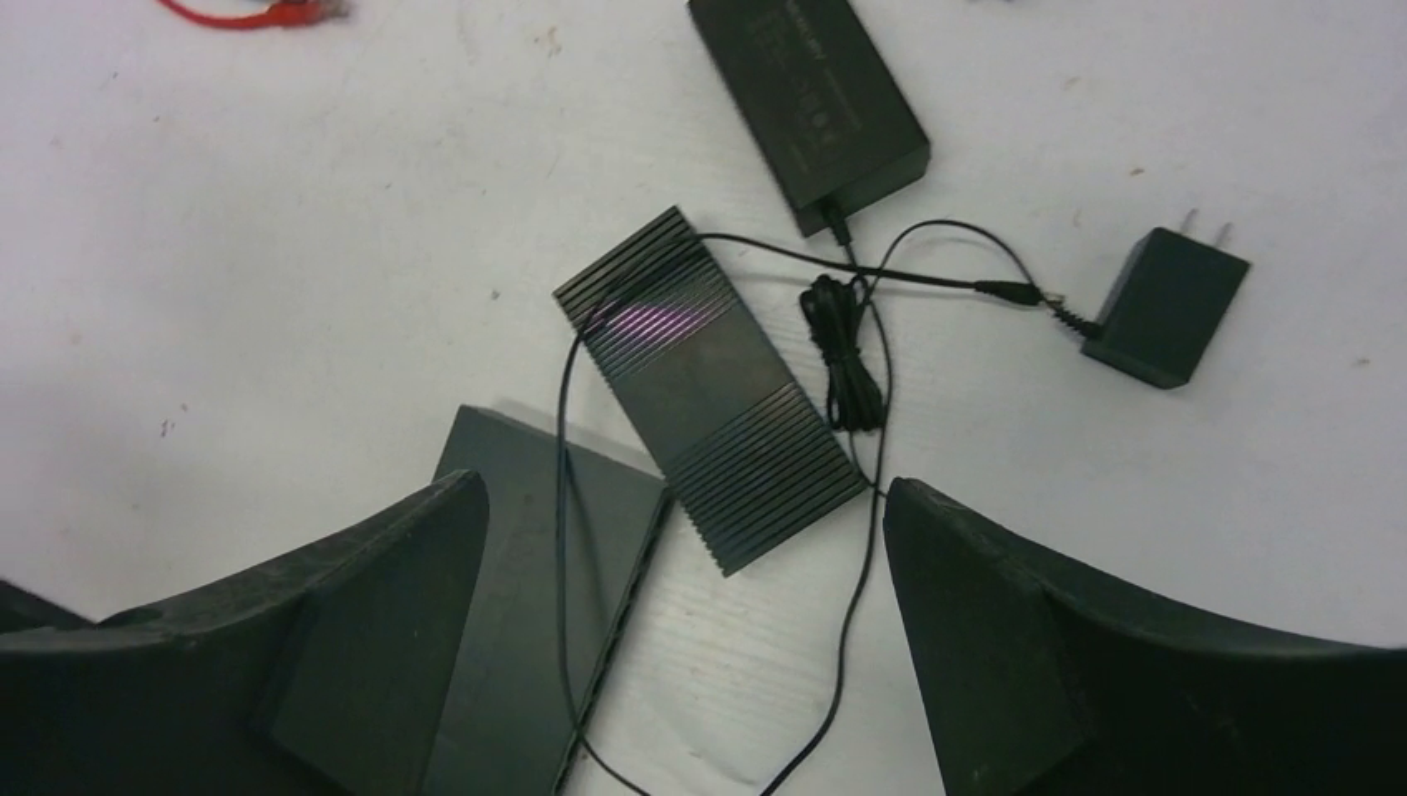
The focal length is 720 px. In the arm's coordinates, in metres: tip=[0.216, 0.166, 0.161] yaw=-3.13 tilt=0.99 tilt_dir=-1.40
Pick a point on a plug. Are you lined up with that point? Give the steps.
Plug: pixel (1180, 281)
Where the gripper would land if it went straight down: (769, 476)
Offset right in the image ≈ 0.148 m
Offset up in the image ≈ 0.069 m
Image right, in the arm's axes = (cos(yaw), sin(yaw)) = (cos(-3.13), sin(-3.13)) = (-1.000, -0.012)
Image up, in the arm's axes = (-sin(yaw), cos(yaw)) = (0.012, -1.000)
Move = offset right × image right + offset up × image up = 0.148 × (-1.000, -0.012) + 0.069 × (0.012, -1.000) = (-0.147, -0.071) m
Target = tip + move = (0.216, 0.166) + (-0.147, -0.071) = (0.069, 0.095) m
Length of the move = √((-0.147)² + (-0.071)²) = 0.163 m
Lined up (within 0.02 m)? 0.163 ≥ 0.02, so no
